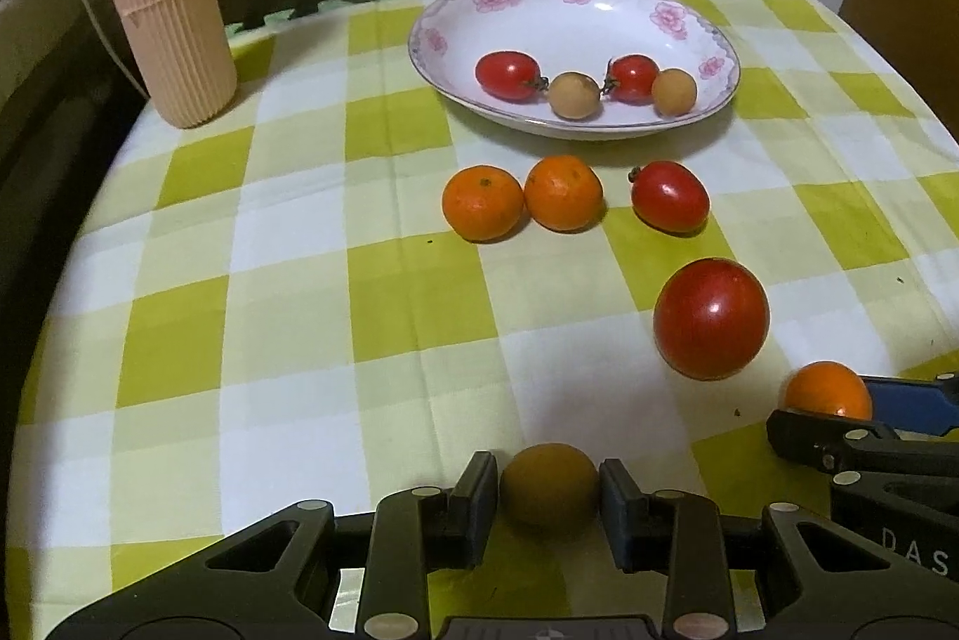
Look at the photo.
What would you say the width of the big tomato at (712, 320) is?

The width of the big tomato at (712, 320) is 1.7 in.

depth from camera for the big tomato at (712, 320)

The camera sees the big tomato at (712, 320) at a depth of 6.5 in.

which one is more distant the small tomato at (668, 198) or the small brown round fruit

Of the small tomato at (668, 198) and the small brown round fruit, the more remote from the camera is the small tomato.

